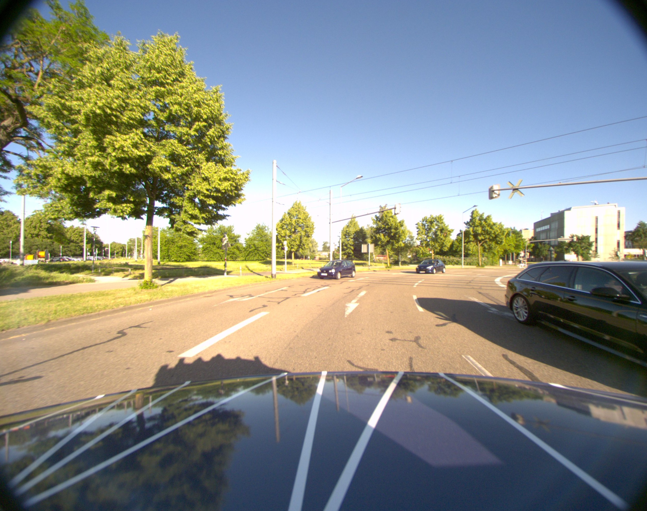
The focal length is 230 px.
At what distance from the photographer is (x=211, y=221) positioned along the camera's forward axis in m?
12.5

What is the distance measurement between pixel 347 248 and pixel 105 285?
3137 centimetres

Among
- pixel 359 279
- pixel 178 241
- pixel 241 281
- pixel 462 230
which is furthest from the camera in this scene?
pixel 178 241

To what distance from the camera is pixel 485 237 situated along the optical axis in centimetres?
4308

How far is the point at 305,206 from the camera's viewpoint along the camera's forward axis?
1314 inches

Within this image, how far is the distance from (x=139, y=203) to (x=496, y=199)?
66.7 feet

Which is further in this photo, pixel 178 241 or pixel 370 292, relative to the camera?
pixel 178 241

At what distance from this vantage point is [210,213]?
10794 mm

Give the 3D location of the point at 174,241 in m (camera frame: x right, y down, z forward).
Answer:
(-34.91, -3.73, 52.88)

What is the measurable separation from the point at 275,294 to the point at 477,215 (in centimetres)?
4262

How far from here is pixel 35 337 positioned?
4988 millimetres

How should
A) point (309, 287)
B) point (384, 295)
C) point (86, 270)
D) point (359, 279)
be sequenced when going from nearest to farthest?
point (384, 295) < point (309, 287) < point (359, 279) < point (86, 270)

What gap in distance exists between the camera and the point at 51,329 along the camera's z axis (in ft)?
17.4

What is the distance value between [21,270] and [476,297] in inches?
938

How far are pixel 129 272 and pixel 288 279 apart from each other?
1516 centimetres

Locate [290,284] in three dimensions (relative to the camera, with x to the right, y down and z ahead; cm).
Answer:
(-220, 169, 1442)

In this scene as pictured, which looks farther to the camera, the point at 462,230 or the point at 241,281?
the point at 462,230

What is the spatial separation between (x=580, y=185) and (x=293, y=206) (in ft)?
92.9

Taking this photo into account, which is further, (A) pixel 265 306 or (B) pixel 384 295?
(B) pixel 384 295

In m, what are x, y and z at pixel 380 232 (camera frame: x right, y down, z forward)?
(8.65, -4.00, 35.02)

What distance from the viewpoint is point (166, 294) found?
9.71 m

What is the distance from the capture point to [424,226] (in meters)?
40.9

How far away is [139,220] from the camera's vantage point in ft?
37.5
